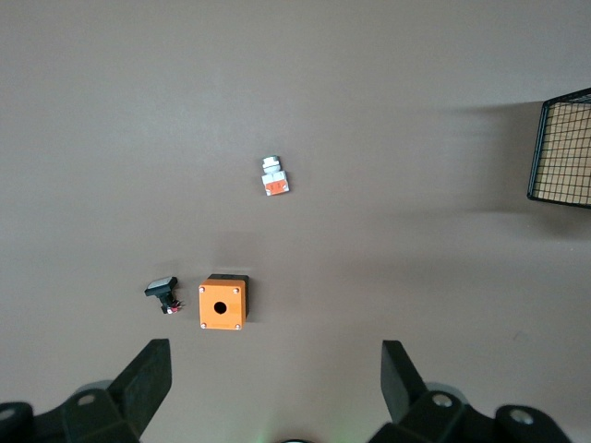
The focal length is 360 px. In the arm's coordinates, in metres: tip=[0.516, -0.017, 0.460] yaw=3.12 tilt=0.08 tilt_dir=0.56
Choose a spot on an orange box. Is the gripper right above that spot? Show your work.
Orange box: at (224, 291)
Spot straight below the gripper: (310, 226)
Gap right in the picture ≈ -0.141 m
Gap up in the picture ≈ -0.099 m
Picture right, in the arm's axes = (cos(yaw), sin(yaw)) = (cos(3.12), sin(3.12)) = (-1.000, 0.022)
Picture up, in the arm's axes = (-sin(yaw), cos(yaw)) = (-0.022, -1.000)
Move = gap right × picture right + gap up × picture up = -0.141 × (-1.000, 0.022) + (-0.099) × (-0.022, -1.000) = (0.143, 0.096) m
New position = tip + move = (0.516, -0.017) + (0.143, 0.096) = (0.659, 0.079) m
Distance to move = √(0.143² + 0.096²) = 0.172 m
Lined up (within 0.02 m)? 0.172 ≥ 0.02, so no
